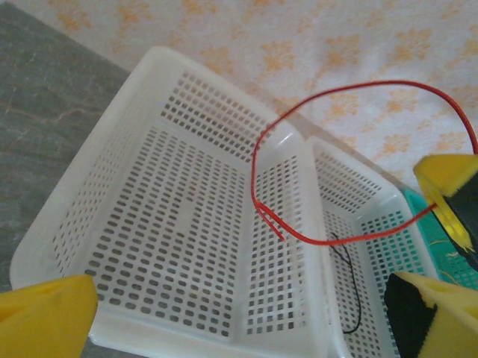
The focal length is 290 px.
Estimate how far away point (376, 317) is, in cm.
48.5
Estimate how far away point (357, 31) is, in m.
0.411
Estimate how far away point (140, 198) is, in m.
0.358
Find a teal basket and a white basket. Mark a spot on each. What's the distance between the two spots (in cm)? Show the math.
Teal basket: at (453, 268), depth ≈ 67.1 cm
White basket: at (148, 212), depth ≈ 35.5 cm
Difference in the image plane ≈ 63.1 cm
Depth difference = 67.1 - 35.5 = 31.6 cm
Distance = √(difference in the image plane² + depth difference²) = √(63.1² + 31.6²) = 70.6 cm
